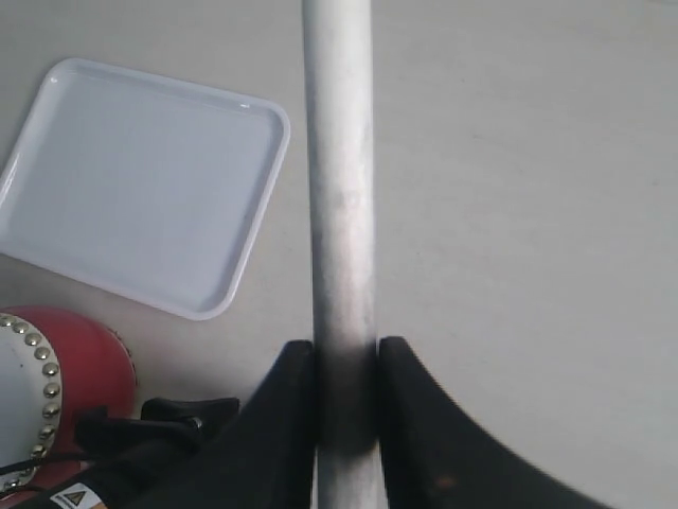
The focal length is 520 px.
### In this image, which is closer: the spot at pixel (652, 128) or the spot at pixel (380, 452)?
spot at pixel (380, 452)

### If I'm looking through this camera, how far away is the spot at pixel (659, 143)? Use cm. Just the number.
38.8

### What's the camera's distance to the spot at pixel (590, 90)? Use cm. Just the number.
40.8

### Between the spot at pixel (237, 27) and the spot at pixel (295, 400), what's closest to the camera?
spot at pixel (295, 400)

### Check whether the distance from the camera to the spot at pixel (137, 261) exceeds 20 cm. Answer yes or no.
yes

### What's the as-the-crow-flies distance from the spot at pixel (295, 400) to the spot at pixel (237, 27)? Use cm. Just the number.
46.8

